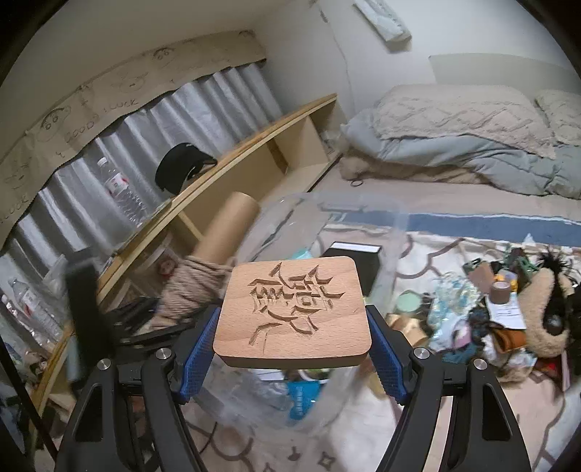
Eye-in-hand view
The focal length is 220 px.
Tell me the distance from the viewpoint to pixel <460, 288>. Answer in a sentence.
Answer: The range from the camera to pixel <460, 288> is 286 millimetres.
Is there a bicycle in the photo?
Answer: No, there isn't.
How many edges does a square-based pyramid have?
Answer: Eight edges
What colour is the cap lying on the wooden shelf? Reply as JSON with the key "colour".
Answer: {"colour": "black"}
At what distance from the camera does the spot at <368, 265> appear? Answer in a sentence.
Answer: The spot at <368, 265> appears at a camera distance of 378 millimetres.
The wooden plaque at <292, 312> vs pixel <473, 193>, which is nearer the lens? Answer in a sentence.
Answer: The wooden plaque at <292, 312> and pixel <473, 193> differ in depth, and the closer of them is the wooden plaque at <292, 312>.
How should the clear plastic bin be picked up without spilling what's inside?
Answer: Hold it firmly by two opposite sides and keep it level as you lift.
